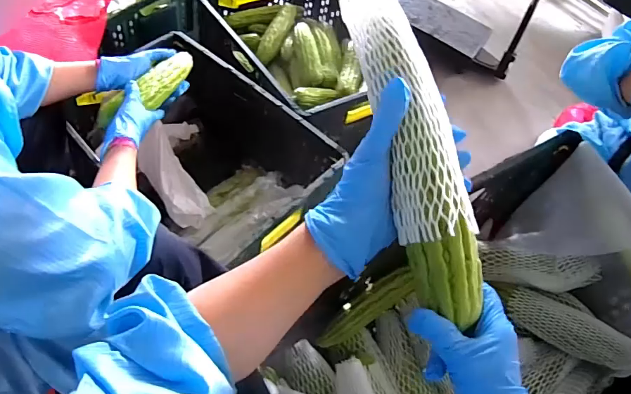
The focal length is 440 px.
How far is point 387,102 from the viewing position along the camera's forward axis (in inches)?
13.66

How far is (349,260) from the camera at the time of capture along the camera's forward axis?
35.2 cm

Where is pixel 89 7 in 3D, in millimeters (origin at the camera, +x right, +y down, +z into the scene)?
(-502, -426, 807)

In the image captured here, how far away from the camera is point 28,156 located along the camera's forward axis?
66.0cm

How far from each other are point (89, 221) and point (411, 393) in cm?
49.4

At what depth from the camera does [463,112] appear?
151.7cm

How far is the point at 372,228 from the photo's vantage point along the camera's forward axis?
0.354 m

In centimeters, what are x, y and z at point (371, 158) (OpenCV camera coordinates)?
(4.6, -3.1, 34.9)

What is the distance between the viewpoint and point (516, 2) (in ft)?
6.856

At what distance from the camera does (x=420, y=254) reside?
33.4 cm

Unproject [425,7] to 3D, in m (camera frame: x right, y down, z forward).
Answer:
(0.463, -0.789, 1.655)

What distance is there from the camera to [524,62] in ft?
5.536

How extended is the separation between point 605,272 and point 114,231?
0.740 meters

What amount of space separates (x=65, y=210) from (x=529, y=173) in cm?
64.2

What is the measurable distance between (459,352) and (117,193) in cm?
40.7

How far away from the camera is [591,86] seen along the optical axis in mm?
567
